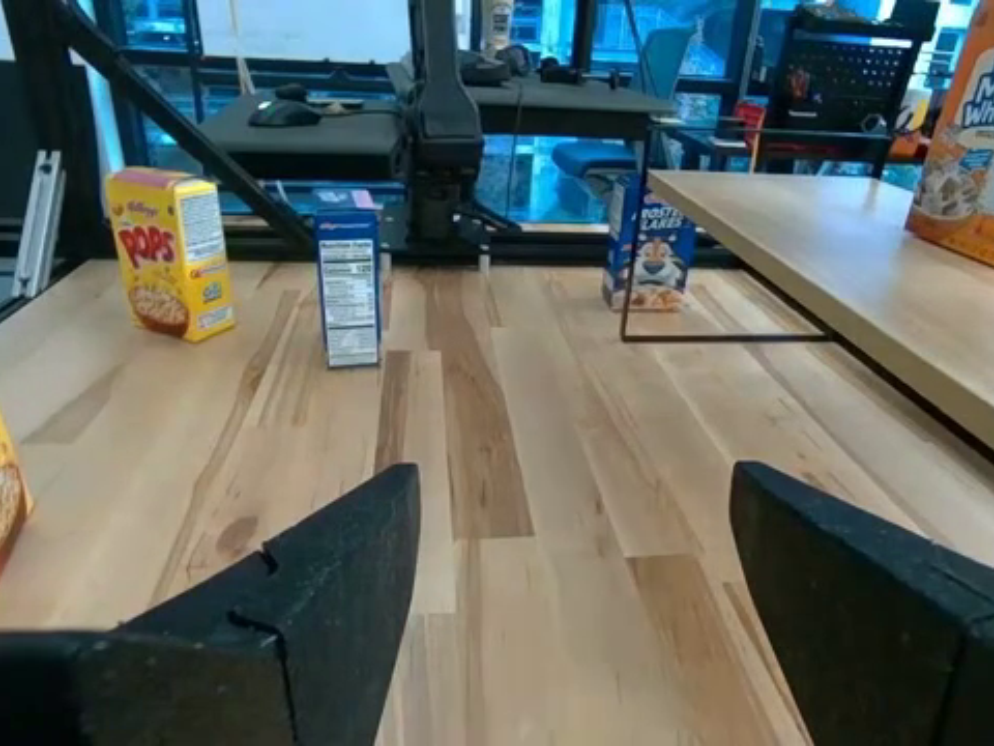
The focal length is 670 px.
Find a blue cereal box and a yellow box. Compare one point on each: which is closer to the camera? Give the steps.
Blue cereal box: at (653, 228), depth ≈ 61.6 cm
Yellow box: at (164, 199), depth ≈ 48.8 cm
Depths: 48.8 < 61.6
Closer: yellow box
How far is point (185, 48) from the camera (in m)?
3.22
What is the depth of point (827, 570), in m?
0.08
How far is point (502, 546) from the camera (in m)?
0.35
